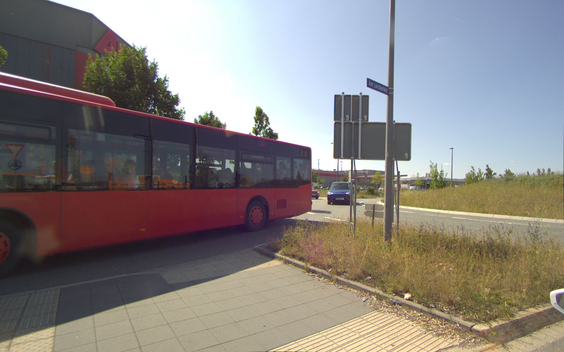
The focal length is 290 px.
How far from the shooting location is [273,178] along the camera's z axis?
10189mm

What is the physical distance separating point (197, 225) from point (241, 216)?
157cm

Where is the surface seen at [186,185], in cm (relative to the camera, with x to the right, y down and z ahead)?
(-230, 18, 683)

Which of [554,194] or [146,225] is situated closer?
[146,225]

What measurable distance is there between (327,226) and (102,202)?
4827mm

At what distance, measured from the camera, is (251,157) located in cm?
1204

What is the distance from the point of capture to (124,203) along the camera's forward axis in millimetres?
5598

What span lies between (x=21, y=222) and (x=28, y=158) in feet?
3.20

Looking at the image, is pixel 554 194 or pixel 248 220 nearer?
pixel 248 220

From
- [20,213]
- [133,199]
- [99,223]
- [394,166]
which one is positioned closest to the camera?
[20,213]

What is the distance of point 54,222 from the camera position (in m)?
5.28

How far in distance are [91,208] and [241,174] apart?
412 centimetres

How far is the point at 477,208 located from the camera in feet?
44.4

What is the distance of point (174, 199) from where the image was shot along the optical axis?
21.3 ft

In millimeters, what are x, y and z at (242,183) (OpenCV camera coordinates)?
(-1216, 141, 8430)

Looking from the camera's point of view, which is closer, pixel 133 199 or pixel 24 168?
pixel 24 168

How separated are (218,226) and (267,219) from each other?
215 centimetres

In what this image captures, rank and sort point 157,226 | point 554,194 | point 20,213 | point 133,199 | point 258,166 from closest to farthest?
1. point 20,213
2. point 133,199
3. point 157,226
4. point 258,166
5. point 554,194

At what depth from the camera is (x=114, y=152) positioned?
6.23m

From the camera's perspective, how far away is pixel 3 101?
4194 mm

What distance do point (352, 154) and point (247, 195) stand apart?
3272mm

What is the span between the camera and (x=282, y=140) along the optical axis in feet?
32.6

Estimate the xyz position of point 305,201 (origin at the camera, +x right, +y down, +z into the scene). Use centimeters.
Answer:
(85, 90, 1124)
